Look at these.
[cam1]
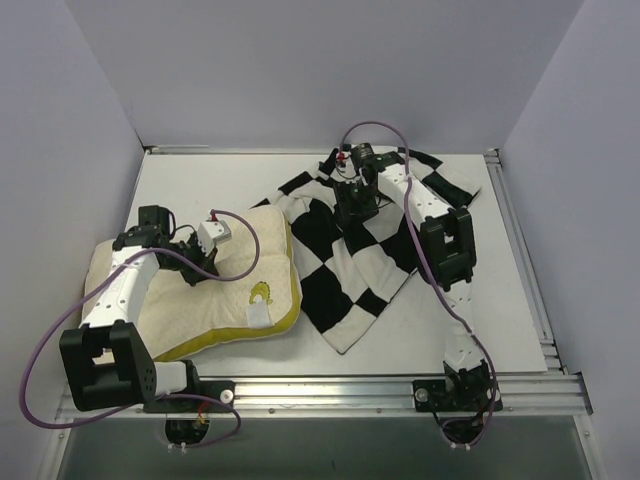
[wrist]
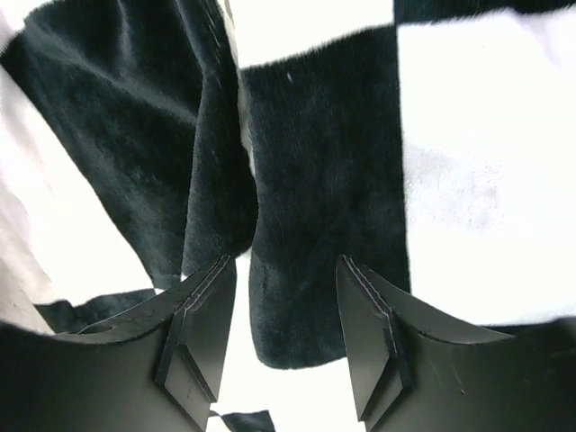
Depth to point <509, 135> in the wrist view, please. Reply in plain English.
From the look of it, point <509, 135> in the wrist view is 13.8 centimetres from the camera.
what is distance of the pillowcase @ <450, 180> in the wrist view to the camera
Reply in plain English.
The z-distance from the camera to the pillowcase @ <450, 180> in the wrist view is 15.3 centimetres.
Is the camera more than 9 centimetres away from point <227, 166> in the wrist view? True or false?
True.
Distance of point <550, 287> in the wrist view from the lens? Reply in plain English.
The distance from the camera to point <550, 287> in the wrist view is 16.7 centimetres.
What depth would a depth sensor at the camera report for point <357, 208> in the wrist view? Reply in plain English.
The camera is separated from point <357, 208> in the wrist view by 16.4 centimetres.
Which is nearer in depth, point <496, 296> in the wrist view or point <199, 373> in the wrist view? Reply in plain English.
Out of point <496, 296> in the wrist view and point <199, 373> in the wrist view, closest to the camera is point <199, 373> in the wrist view.
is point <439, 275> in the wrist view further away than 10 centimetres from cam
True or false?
True.
